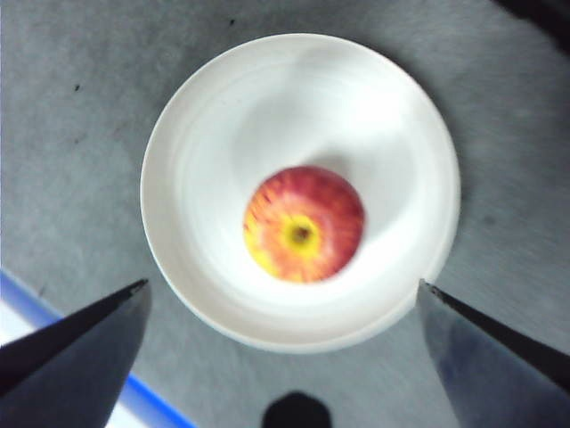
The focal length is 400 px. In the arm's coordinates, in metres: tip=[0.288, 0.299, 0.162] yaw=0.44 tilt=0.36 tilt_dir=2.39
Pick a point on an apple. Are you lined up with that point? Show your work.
Apple: at (304, 218)
Spot straight below the gripper: (312, 254)
Gap right in the picture ≈ -0.004 m
Gap up in the picture ≈ 0.020 m
Picture right, in the arm's axes = (cos(yaw), sin(yaw)) = (cos(0.44), sin(0.44)) = (0.905, 0.426)
Picture up, in the arm's axes = (-sin(yaw), cos(yaw)) = (-0.426, 0.905)
Move = gap right × picture right + gap up × picture up = -0.004 × (0.905, 0.426) + 0.020 × (-0.426, 0.905) = (-0.012, 0.016) m
Goal = tip + move = (0.288, 0.299) + (-0.012, 0.016) = (0.276, 0.315) m
Distance to move = √((-0.012)² + 0.016²) = 0.02000 m
Lined up (within 0.02 m)? 0.02000 ≥ 0.02, so no
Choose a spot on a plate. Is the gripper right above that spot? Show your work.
Plate: at (281, 102)
Spot straight below the gripper: (312, 254)
Gap right in the picture ≈ -0.025 m
Gap up in the picture ≈ 0.095 m
Picture right, in the arm's axes = (cos(yaw), sin(yaw)) = (cos(0.44), sin(0.44)) = (0.905, 0.426)
Picture up, in the arm's axes = (-sin(yaw), cos(yaw)) = (-0.426, 0.905)
Move = gap right × picture right + gap up × picture up = -0.025 × (0.905, 0.426) + 0.095 × (-0.426, 0.905) = (-0.063, 0.075) m
Goal = tip + move = (0.288, 0.299) + (-0.063, 0.075) = (0.225, 0.374) m
Distance to move = √((-0.063)² + 0.075²) = 0.098 m
Lined up (within 0.02 m)? 0.098 ≥ 0.02, so no
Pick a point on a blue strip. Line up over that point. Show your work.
Blue strip: at (151, 409)
Spot straight below the gripper: (312, 254)
Gap right in the picture ≈ -0.128 m
Gap up in the picture ≈ -0.134 m
Picture right, in the arm's axes = (cos(yaw), sin(yaw)) = (cos(0.44), sin(0.44)) = (0.905, 0.426)
Picture up, in the arm's axes = (-sin(yaw), cos(yaw)) = (-0.426, 0.905)
Move = gap right × picture right + gap up × picture up = -0.128 × (0.905, 0.426) + (-0.134) × (-0.426, 0.905) = (-0.059, -0.176) m
Goal = tip + move = (0.288, 0.299) + (-0.059, -0.176) = (0.229, 0.123) m
Distance to move = √((-0.059)² + (-0.176)²) = 0.186 m
Lined up already (within 0.02 m)? 0.186 ≥ 0.02, so no
